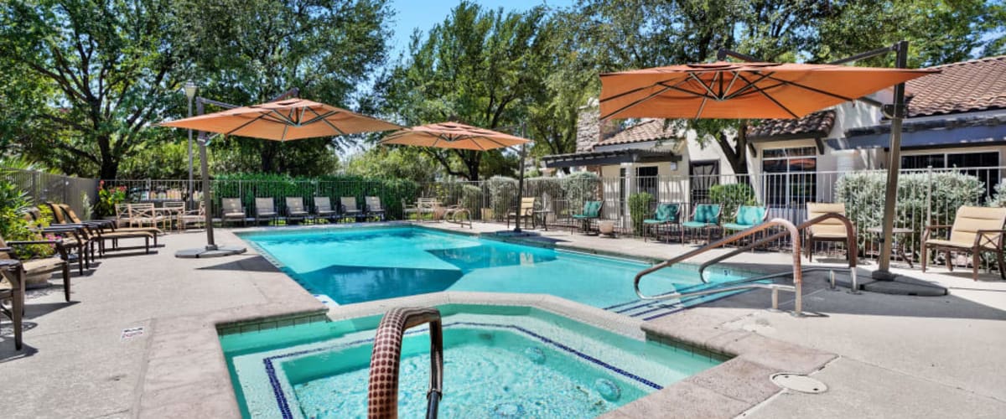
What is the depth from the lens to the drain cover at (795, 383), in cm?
256.6
